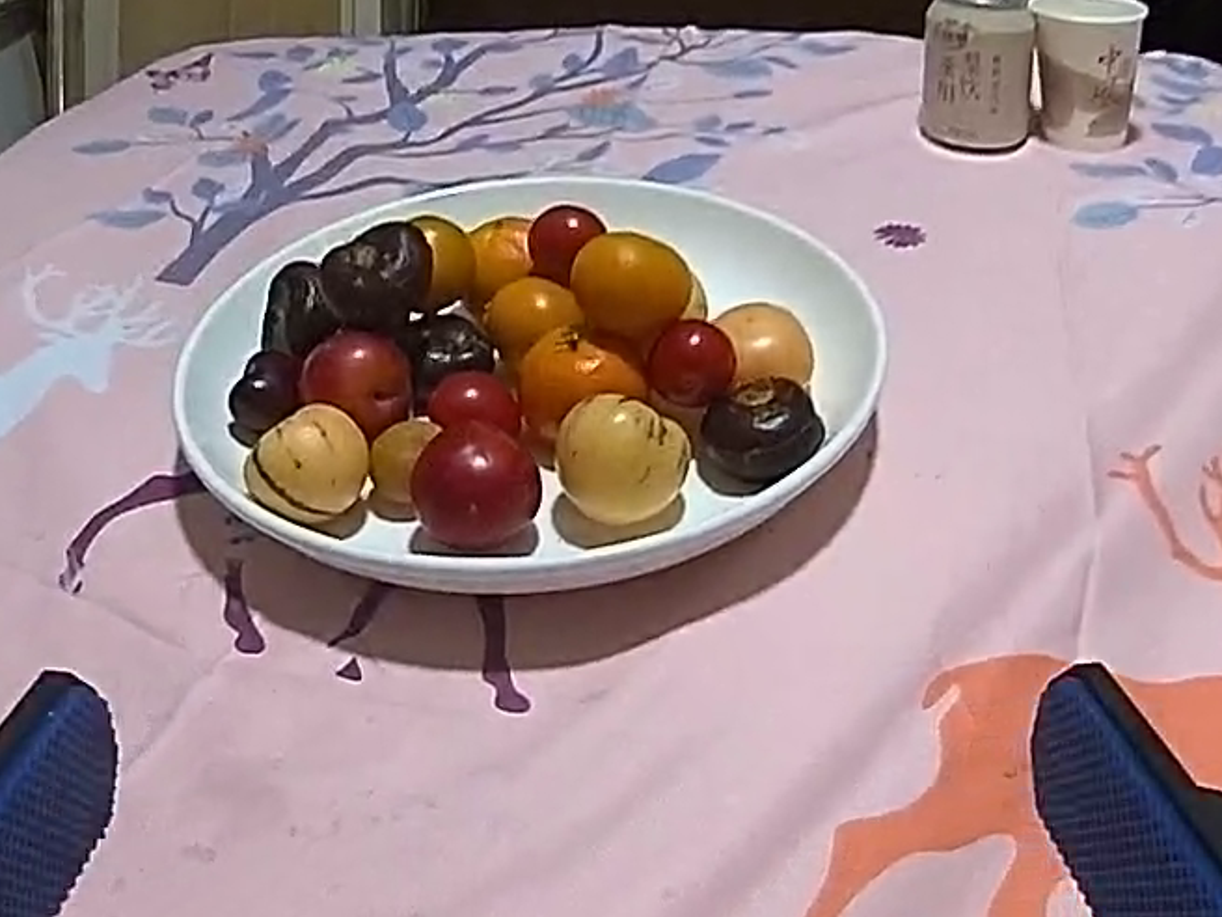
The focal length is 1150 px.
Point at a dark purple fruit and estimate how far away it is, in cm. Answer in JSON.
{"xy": [760, 427], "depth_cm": 36.1}
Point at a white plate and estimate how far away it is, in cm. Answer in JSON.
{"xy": [740, 252], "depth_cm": 47.9}
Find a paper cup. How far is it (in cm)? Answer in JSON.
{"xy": [1083, 32], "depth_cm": 58.8}
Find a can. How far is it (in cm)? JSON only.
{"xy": [978, 32], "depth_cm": 59.6}
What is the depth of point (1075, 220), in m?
0.541
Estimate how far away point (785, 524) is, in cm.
36.5
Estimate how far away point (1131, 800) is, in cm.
8.6
